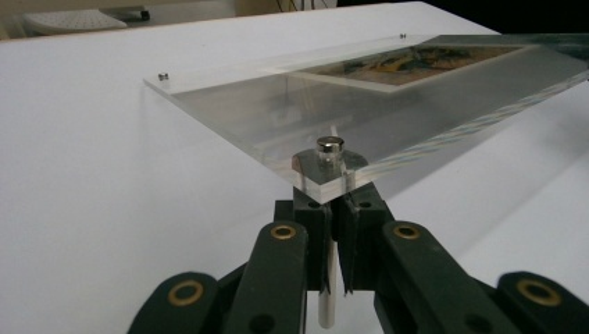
Comparing how far the spot at (188,224) and the spot at (77,284) are from the camera, the farther is the spot at (188,224).
From the lens, the spot at (168,89) is about 253 millimetres away.
Of the spot at (100,132) and the spot at (104,38), the one farther from the camera is the spot at (104,38).
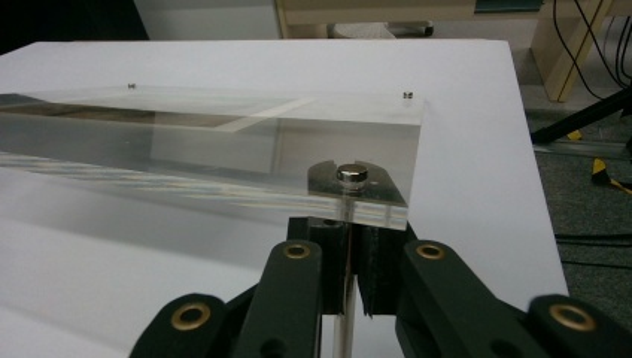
Comparing how far the matching post near (342,328) and the spot at (149,272) are from the camera, the farther is the spot at (149,272).
From the lens, the stud near (352,175) is about 85 millimetres away.
Of the spot at (576,285) and the spot at (166,231), the one farther from the camera is the spot at (576,285).
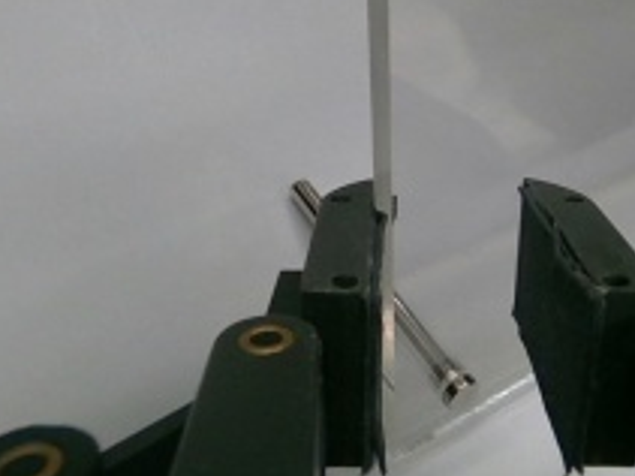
Comparing how far the spot at (347,58) and the spot at (275,230) are from the camera, the farther is the spot at (347,58).
From the lens, the spot at (486,459) is about 141 millimetres away.
